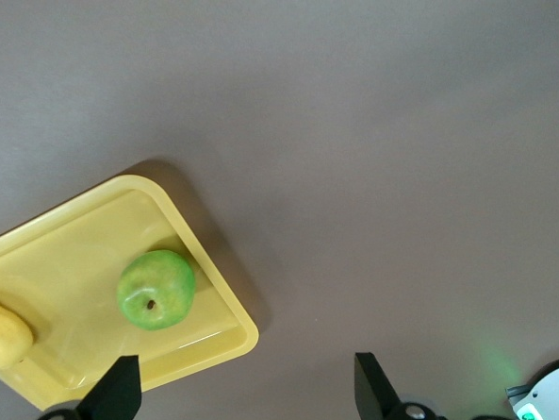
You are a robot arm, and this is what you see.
[request] Question for the scene: gripper goes 100 mm ahead in its facing direction — is the tray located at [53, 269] still beyond it?
[reply] yep
[request] Give the horizontal offset in the image from the fingertips to the tray.
[reply] 239 mm left
[request] tcp to the apple located at [155, 290] along the approach axis, how far
[reply] 194 mm
[request] how far left or right do the fingers have to go to be in line with the apple located at [155, 290]
[reply] 102 mm left
